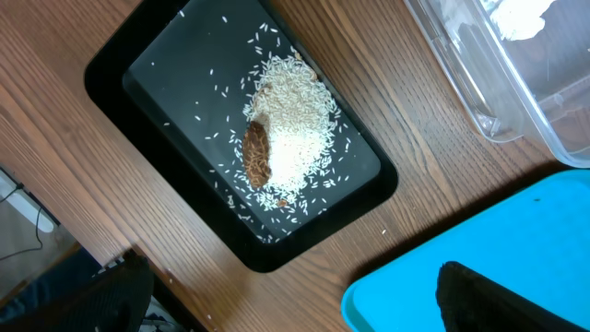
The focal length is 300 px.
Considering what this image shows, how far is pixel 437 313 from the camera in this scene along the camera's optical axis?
35.4 centimetres

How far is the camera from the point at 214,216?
0.332 meters

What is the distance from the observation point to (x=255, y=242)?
0.352 m

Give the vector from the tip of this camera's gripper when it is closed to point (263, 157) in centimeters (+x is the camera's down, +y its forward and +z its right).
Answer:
(-4.4, 20.1, -3.2)

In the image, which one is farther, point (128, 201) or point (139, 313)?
point (128, 201)

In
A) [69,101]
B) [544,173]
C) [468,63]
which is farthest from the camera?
[69,101]

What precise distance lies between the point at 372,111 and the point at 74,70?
0.313 m

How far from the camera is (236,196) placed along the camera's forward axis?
1.102 ft

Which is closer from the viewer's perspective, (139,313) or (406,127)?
(139,313)

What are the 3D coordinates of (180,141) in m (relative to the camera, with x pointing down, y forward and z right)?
(-0.028, 0.321, -0.125)

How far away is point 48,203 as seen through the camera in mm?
371

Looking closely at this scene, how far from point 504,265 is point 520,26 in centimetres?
24.2

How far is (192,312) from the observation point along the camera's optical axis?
0.401 meters

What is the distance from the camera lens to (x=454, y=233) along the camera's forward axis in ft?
1.044

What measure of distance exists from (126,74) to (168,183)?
0.390 feet

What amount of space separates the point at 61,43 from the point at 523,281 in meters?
0.554

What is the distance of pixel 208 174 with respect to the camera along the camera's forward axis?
33.0cm

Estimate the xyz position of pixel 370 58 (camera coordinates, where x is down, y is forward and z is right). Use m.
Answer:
(-0.101, 0.277, 0.069)

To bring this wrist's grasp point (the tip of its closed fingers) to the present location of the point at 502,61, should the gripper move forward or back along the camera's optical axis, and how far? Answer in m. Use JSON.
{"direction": "forward", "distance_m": 0.086}

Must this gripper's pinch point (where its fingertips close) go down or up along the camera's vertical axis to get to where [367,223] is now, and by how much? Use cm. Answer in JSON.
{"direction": "down", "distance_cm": 2.8}

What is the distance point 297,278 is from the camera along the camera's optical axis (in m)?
0.364

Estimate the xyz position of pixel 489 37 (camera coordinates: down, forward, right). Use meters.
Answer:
(-0.079, 0.180, 0.117)

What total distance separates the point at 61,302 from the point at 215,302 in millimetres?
363

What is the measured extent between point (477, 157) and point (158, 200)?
34.9cm

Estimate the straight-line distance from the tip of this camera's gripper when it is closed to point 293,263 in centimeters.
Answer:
27.4

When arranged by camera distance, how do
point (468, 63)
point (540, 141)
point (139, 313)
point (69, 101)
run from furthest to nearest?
point (69, 101), point (468, 63), point (540, 141), point (139, 313)
